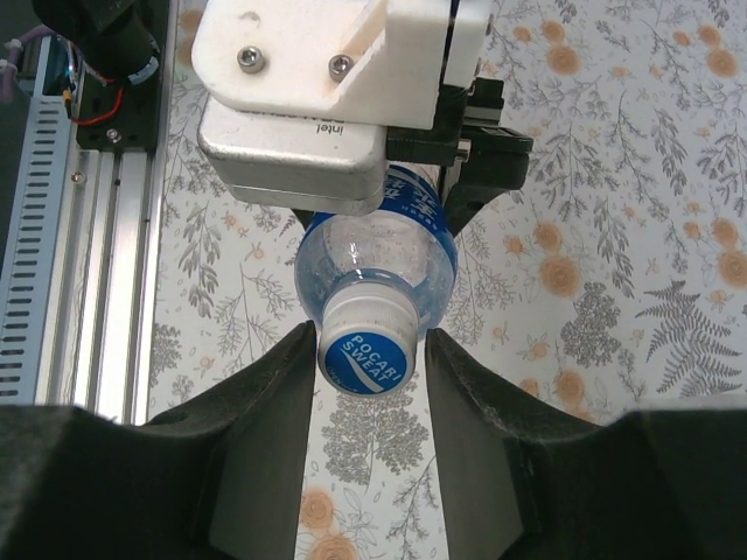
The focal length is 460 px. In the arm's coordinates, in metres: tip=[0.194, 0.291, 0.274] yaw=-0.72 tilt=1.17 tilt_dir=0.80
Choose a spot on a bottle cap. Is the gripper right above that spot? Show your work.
Bottle cap: at (368, 350)
Going straight down, the gripper lands at: (370, 337)
Offset right in the image: about -0.002 m
Offset up in the image: about -0.007 m
Image right, in the arm's axes = (cos(yaw), sin(yaw)) = (cos(-0.72), sin(-0.72)) = (0.752, -0.659)
Image up, in the arm's axes = (-sin(yaw), cos(yaw)) = (0.659, 0.752)
Move = offset right * image right + offset up * image up = -0.002 * (0.752, -0.659) + (-0.007) * (0.659, 0.752) = (-0.006, -0.004) m
Goal = tip + move = (0.194, 0.291) + (-0.006, -0.004) = (0.188, 0.287) m
Distance to move = sqrt((-0.006)^2 + (-0.004)^2) = 0.007 m
Lined up (within 0.02 m)? 0.007 < 0.02, so yes
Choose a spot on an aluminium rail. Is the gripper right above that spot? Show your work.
Aluminium rail: at (70, 233)
Going straight down, the gripper lands at: (370, 337)
Offset right in the image: about -0.246 m
Offset up in the image: about 0.132 m
Image right, in the arm's axes = (cos(yaw), sin(yaw)) = (cos(-0.72), sin(-0.72)) = (0.752, -0.659)
Image up, in the arm's axes = (-sin(yaw), cos(yaw)) = (0.659, 0.752)
Move = offset right * image right + offset up * image up = -0.246 * (0.752, -0.659) + 0.132 * (0.659, 0.752) = (-0.098, 0.261) m
Goal = tip + move = (0.194, 0.291) + (-0.098, 0.261) = (0.096, 0.552) m
Distance to move = sqrt((-0.098)^2 + 0.261^2) = 0.279 m
Lined up (within 0.02 m)? 0.279 >= 0.02, so no
